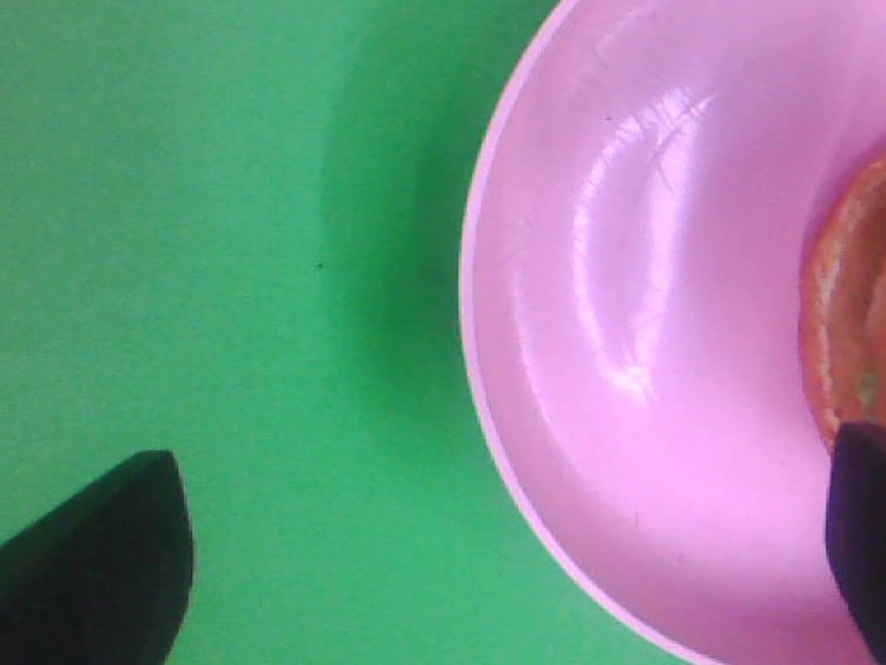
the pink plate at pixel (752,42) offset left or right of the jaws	6 centimetres right
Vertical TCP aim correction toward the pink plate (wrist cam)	up
